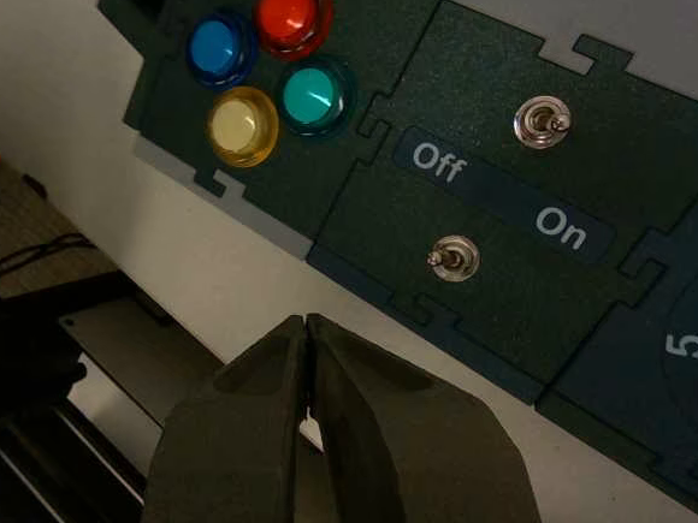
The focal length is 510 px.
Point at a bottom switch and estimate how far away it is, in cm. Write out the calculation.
Position in the image: (453, 257)
Edges: (437, 241), (472, 276)
Size in the image = √((472 - 437)² + (276 - 241)²) = 49 px
True size ≈ 1.7 cm
Distance from the camera = focal length × true size / size in the image = 510 × 1.7 / 49 = 17.7 cm
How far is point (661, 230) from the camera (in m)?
0.158
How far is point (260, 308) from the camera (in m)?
0.319
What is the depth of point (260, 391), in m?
0.090
